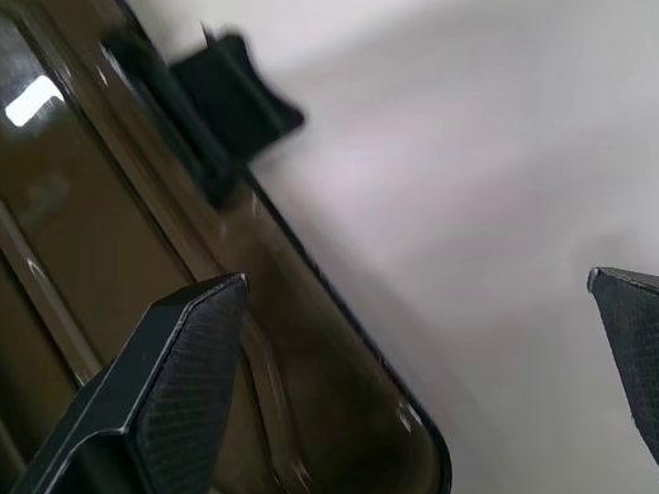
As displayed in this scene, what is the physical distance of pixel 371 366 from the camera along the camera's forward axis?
0.10 metres

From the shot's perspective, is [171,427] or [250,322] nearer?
[171,427]

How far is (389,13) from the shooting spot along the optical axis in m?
0.13

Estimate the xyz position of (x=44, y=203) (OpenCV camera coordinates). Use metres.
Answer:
(-0.065, -0.010, 0.115)

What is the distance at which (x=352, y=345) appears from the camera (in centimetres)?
10.7

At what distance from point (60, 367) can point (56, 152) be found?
50 millimetres

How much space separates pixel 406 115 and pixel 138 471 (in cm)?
9.9

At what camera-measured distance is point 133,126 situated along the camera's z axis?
0.390 feet

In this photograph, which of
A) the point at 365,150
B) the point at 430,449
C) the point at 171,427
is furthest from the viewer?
the point at 365,150

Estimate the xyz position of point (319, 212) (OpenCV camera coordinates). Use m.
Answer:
(-0.002, -0.008, 0.119)

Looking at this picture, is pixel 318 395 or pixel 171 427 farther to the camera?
pixel 318 395

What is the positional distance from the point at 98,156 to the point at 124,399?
75 mm

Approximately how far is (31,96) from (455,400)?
0.399ft

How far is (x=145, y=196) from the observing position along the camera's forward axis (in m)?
0.12

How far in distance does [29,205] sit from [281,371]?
6.9 cm

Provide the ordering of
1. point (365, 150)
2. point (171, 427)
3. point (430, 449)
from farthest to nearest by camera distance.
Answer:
point (365, 150)
point (430, 449)
point (171, 427)

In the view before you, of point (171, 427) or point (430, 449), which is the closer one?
point (171, 427)

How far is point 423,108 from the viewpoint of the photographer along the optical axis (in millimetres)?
126

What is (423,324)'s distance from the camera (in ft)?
0.36

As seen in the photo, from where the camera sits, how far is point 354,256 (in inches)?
4.56

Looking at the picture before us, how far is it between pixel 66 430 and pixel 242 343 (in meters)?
0.05

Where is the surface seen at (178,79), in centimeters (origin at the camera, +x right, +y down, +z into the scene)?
(-3.6, -4.0, 12.2)

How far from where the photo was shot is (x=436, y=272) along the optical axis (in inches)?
4.49
